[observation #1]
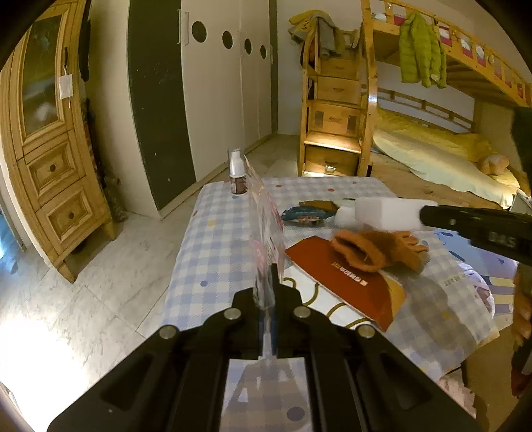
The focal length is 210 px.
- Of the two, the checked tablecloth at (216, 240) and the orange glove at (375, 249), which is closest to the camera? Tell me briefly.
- It looks like the orange glove is nearer.
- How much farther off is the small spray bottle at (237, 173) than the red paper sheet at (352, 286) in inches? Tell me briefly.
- The small spray bottle at (237, 173) is 6.5 in farther back.
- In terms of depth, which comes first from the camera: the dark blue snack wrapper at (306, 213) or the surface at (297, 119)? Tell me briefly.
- The dark blue snack wrapper at (306, 213) is closer to the camera.
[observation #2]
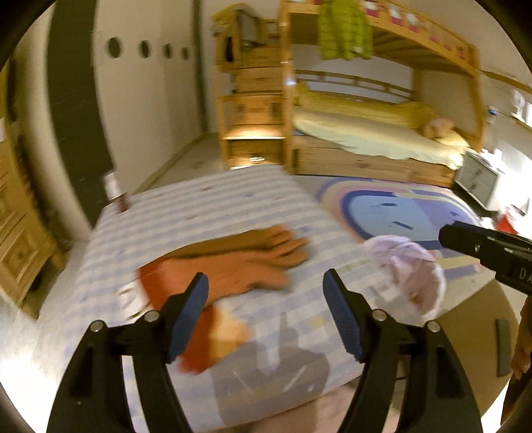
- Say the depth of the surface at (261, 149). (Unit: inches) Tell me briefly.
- It's roughly 56.1 in from the lens.
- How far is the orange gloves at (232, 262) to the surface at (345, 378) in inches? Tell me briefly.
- About 6.6 in.
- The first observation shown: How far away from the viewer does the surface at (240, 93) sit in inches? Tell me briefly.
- The depth is 58.7 in.
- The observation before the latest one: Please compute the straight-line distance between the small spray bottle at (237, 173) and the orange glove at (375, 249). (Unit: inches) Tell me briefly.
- roughly 11.0 in
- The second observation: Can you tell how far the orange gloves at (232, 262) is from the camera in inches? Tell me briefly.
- Estimated at 8.6 in.
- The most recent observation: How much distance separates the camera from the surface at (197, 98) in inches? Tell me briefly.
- That's 78.0 in.
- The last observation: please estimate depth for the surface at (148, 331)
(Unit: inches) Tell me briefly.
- It's roughly 2.4 in from the lens.
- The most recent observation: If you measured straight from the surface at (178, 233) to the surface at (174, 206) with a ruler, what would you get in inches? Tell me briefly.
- Best guess: 3.3 in.
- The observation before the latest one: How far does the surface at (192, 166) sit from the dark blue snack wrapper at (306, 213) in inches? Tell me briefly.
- They're about 43.5 in apart.
